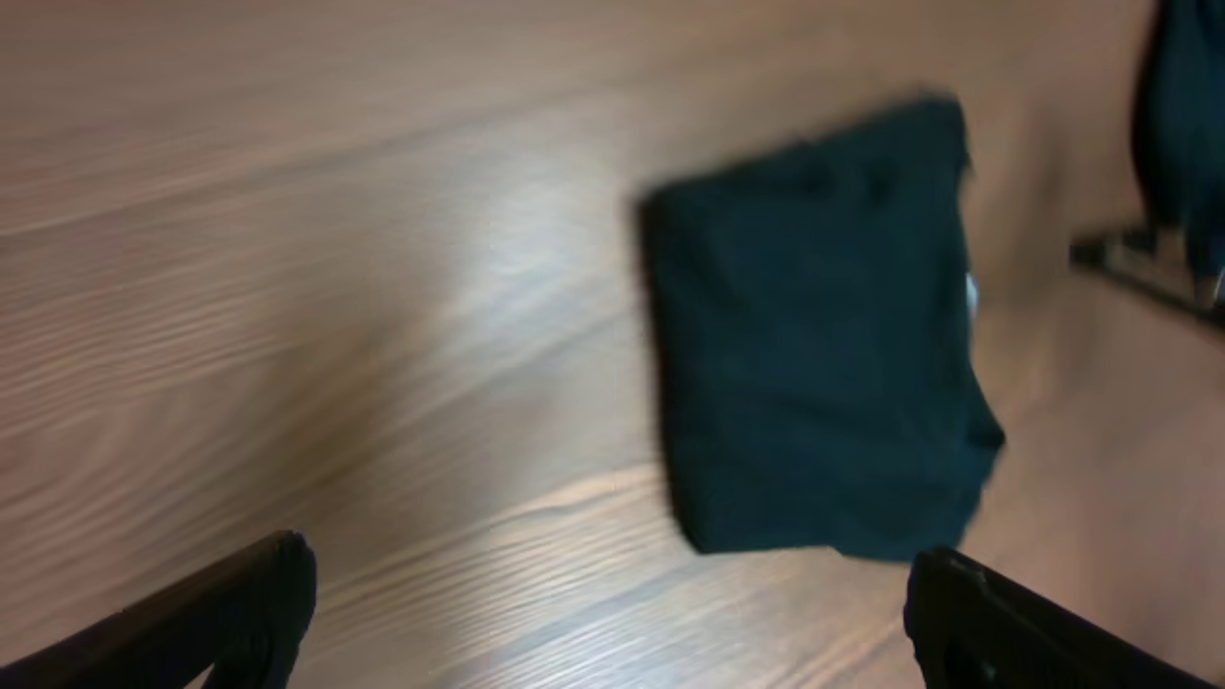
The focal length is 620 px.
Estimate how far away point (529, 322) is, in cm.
34.4
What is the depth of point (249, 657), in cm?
8.2
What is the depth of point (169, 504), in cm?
30.5
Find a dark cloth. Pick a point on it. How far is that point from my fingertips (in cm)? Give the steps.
Where the fingertips would meet: pixel (608, 566), depth ≈ 9.5 cm
Dark cloth: pixel (831, 433), depth ≈ 38.5 cm
Ahead = object depth - fingertip depth = 38.5 - 9.5 = 29.0 cm
Right of the fingertips ≈ 13.5 cm
Down from the fingertips ≈ 2.1 cm
Distance = √(ahead² + right² + down²) = √(29.0² + 13.5² + 2.1²) = 32.1 cm
